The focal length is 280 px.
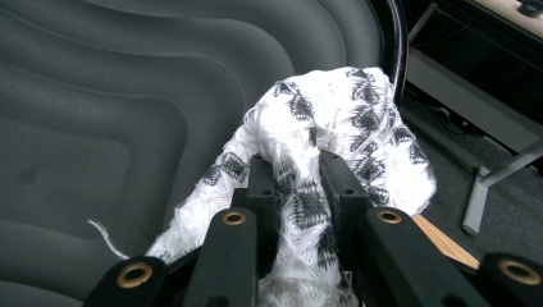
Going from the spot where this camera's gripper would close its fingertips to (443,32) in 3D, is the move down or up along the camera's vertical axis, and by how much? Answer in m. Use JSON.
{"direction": "up", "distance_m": 0.586}

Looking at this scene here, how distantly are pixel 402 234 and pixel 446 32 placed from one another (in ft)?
5.306

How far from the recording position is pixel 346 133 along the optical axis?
11.0 cm

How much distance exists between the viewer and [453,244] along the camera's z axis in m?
0.342

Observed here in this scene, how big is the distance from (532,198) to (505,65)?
2.490 ft

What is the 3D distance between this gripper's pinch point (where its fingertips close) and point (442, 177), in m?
1.572

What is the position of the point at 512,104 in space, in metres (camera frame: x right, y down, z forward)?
(1.125, -0.229, 1.285)

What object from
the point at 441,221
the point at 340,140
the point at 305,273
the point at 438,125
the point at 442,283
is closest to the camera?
the point at 442,283

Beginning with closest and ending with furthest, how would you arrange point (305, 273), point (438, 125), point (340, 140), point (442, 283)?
point (442, 283) < point (305, 273) < point (340, 140) < point (438, 125)

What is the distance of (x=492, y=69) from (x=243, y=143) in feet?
5.447

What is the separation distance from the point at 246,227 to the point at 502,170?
5.590 ft

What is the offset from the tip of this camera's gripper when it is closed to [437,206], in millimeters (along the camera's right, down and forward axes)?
(762, 241, 1171)

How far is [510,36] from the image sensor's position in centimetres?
71.0

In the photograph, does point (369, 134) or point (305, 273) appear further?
point (369, 134)

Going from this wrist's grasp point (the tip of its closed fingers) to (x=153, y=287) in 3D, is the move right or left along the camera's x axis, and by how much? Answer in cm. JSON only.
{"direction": "left", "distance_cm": 3.1}

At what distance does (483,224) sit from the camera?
4.232ft

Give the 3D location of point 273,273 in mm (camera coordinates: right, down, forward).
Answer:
(1, 33, 75)

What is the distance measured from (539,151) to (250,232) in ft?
5.366

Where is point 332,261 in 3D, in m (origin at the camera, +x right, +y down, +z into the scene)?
(0.016, 0.029, 0.074)

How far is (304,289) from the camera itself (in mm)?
70

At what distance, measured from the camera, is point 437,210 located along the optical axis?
4.162 feet

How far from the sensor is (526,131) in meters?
1.239

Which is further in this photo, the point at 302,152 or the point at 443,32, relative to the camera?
the point at 443,32

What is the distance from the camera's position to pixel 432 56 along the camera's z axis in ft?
4.559

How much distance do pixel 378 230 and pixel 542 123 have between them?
167.5cm

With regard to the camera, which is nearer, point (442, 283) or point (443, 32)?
point (442, 283)

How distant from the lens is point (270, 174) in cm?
9.0
